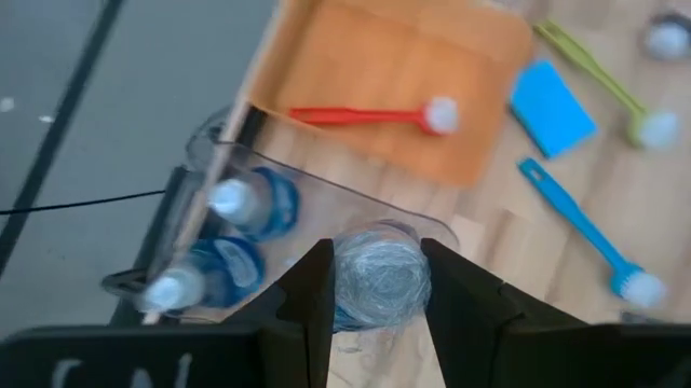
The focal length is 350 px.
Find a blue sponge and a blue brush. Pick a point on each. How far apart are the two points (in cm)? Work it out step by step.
Blue sponge: pixel (557, 123), depth ~ 39.7 cm
Blue brush: pixel (639, 287), depth ~ 36.3 cm
Offset in the image plane ~ 19.1 cm
Depth offset = 39.7 - 36.3 = 3.4 cm
Total distance = sqrt(offset in the image plane**2 + depth offset**2) = sqrt(19.1**2 + 3.4**2) = 19.4 cm
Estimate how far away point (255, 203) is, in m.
0.275
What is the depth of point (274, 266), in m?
0.413
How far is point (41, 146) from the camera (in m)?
1.294
